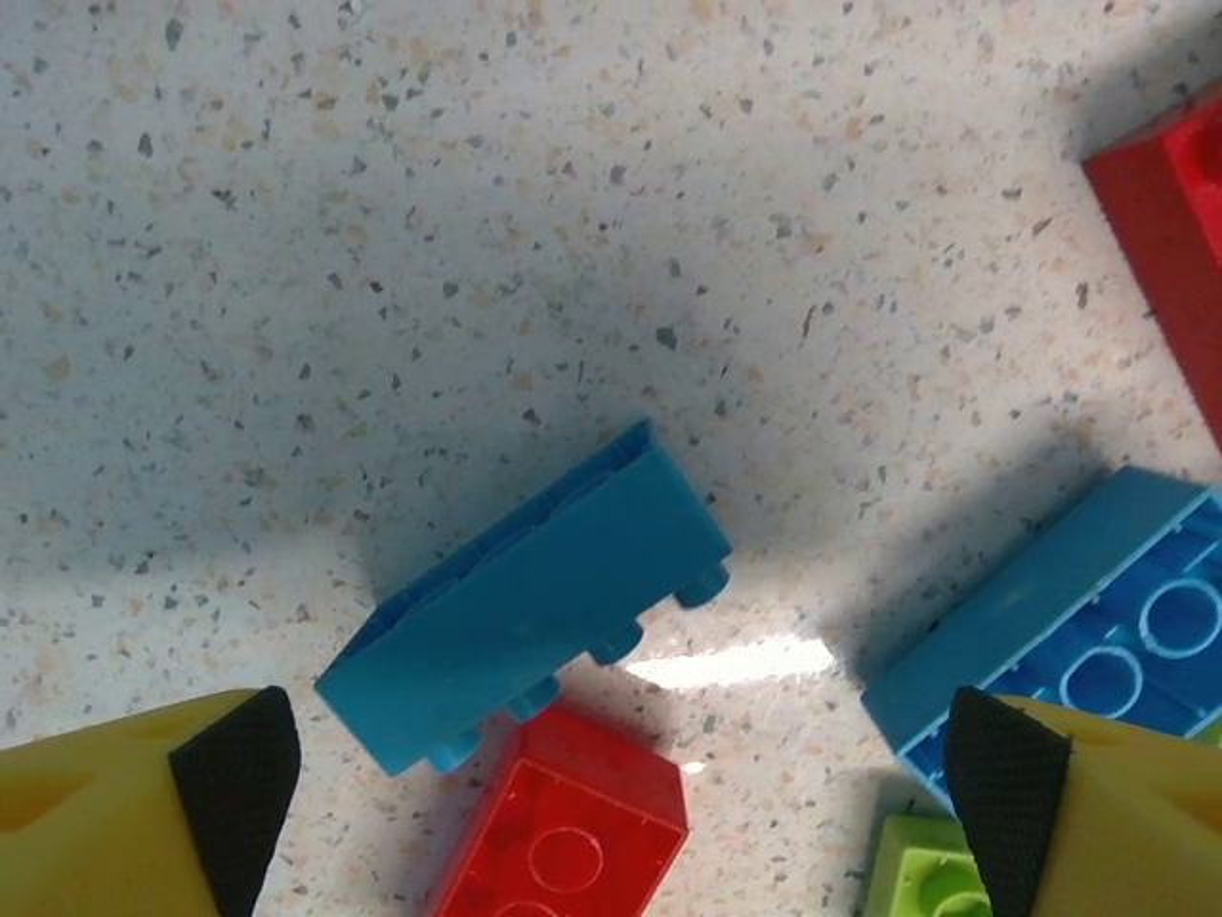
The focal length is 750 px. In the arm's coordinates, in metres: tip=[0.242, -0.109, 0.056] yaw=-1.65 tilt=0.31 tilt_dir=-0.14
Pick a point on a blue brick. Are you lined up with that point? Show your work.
Blue brick: at (524, 602)
Spot straight below the gripper: (619, 657)
Error right in the image ~ -0.015 m
Error up in the image ~ 0.009 m
Image right, in the arm's axes = (cos(yaw), sin(yaw)) = (cos(-1.65), sin(-1.65)) = (-0.079, -0.997)
Image up, in the arm's axes = (-sin(yaw), cos(yaw)) = (0.997, -0.079)
Move = error right * image right + error up * image up = -0.015 * (-0.079, -0.997) + 0.009 * (0.997, -0.079) = (0.010, 0.014) m
Target = tip + move = (0.242, -0.109) + (0.010, 0.014) = (0.252, -0.095) m
Length of the move = sqrt(0.010**2 + 0.014**2) = 0.017 m
Lined up (within 0.02 m)? 0.017 < 0.02, so yes
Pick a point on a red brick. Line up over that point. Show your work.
Red brick: at (571, 841)
Spot straight below the gripper: (619, 657)
Error right in the image ~ -0.008 m
Error up in the image ~ -0.037 m
Image right, in the arm's axes = (cos(yaw), sin(yaw)) = (cos(-1.65), sin(-1.65)) = (-0.079, -0.997)
Image up, in the arm's axes = (-sin(yaw), cos(yaw)) = (0.997, -0.079)
Move = error right * image right + error up * image up = -0.008 * (-0.079, -0.997) + (-0.037) * (0.997, -0.079) = (-0.036, 0.011) m
Target = tip + move = (0.242, -0.109) + (-0.036, 0.011) = (0.206, -0.098) m
Length of the move = sqrt((-0.036)**2 + 0.011**2) = 0.038 m
Lined up to begin with (within 0.02 m)? 0.038 >= 0.02, so no
